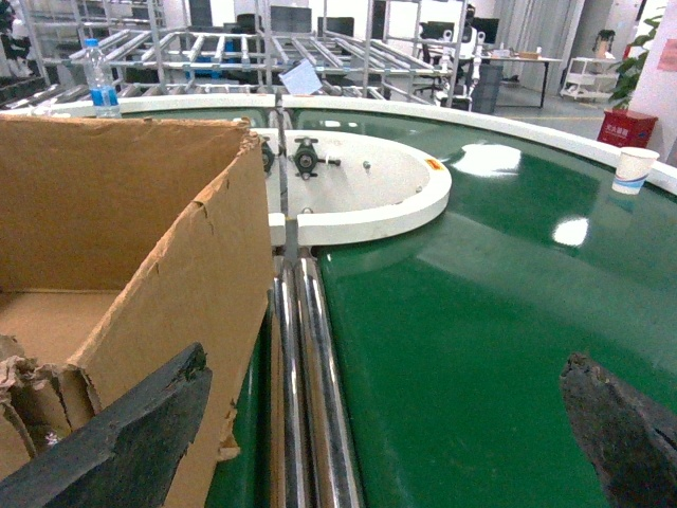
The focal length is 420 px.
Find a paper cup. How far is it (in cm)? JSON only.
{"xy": [635, 170], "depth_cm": 88.8}
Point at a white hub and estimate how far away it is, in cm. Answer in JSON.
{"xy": [370, 191], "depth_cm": 106.0}
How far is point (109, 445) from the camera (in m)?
0.066
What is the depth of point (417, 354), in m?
0.440
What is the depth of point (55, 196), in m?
0.417
